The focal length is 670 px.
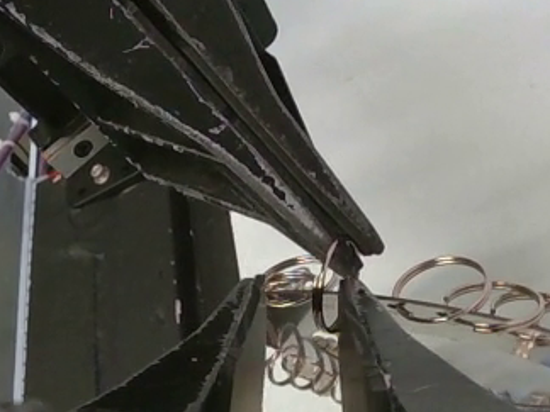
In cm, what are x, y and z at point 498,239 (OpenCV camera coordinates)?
(10.8, 1.6, 31.7)

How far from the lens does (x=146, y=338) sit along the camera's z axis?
394 mm

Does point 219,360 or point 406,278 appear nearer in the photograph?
point 219,360

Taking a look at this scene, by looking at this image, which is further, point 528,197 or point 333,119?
point 333,119

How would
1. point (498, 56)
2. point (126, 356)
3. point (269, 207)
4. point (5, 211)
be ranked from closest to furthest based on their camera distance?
point (269, 207) → point (498, 56) → point (126, 356) → point (5, 211)

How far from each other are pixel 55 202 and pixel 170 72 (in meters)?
0.38

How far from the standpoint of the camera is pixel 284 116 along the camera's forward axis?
150 millimetres

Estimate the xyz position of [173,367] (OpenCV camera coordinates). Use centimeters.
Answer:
(-1.4, 2.2, 9.3)

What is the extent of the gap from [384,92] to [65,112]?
0.23 meters

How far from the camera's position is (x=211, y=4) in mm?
147

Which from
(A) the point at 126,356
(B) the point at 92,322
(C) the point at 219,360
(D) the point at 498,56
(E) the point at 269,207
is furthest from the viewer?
(B) the point at 92,322

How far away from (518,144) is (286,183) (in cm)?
22.3

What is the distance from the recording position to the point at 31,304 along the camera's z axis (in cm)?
45.6

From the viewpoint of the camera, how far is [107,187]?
463 millimetres

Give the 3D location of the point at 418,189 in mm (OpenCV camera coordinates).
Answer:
(77, -9, 353)

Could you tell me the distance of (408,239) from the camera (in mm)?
343

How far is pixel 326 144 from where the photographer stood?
0.40 meters

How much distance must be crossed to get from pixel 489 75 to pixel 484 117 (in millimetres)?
28

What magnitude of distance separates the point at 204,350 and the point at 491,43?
326 millimetres

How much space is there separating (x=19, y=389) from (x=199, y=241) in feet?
0.49

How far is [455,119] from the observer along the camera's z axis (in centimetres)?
36.2

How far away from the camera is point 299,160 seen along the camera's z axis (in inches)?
5.90

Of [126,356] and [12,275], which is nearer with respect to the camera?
[126,356]
